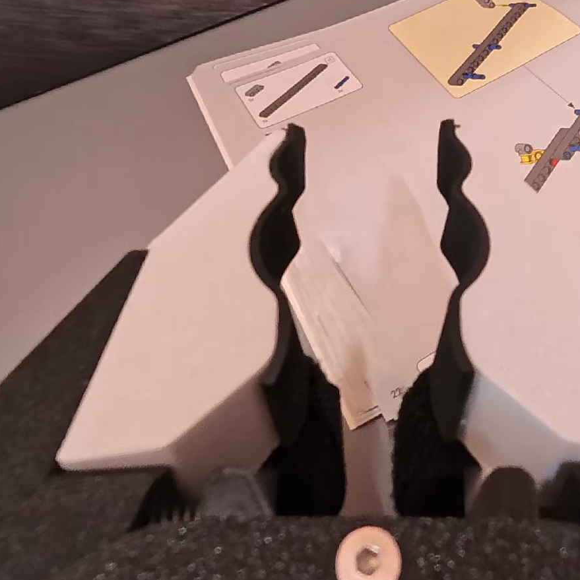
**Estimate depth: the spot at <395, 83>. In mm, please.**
247 millimetres, roughly.

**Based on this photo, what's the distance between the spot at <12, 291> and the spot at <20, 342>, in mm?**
Just about 22 millimetres.

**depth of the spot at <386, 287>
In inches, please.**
The depth is 8.0 inches.

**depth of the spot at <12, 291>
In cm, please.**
About 22.7 centimetres from the camera.

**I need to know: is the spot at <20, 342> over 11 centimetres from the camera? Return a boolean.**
True

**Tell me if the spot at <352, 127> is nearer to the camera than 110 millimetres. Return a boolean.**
False

